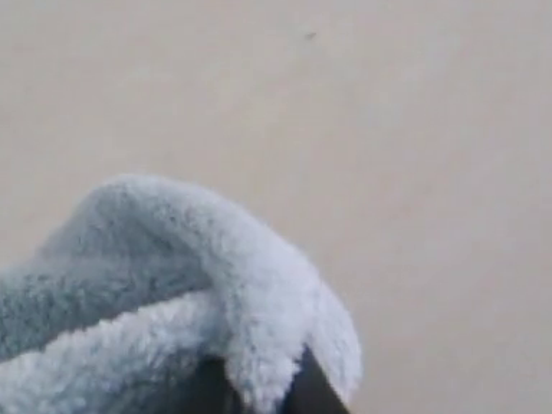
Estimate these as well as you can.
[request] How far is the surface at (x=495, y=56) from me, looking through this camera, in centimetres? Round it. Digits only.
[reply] 21
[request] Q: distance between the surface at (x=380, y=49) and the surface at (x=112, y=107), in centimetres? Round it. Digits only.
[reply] 8
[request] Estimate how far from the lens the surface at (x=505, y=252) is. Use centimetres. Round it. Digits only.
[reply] 19
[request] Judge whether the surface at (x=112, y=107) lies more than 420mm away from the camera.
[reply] No.
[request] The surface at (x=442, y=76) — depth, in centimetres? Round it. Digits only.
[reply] 21
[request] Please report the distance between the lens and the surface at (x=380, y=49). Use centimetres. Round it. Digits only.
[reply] 21
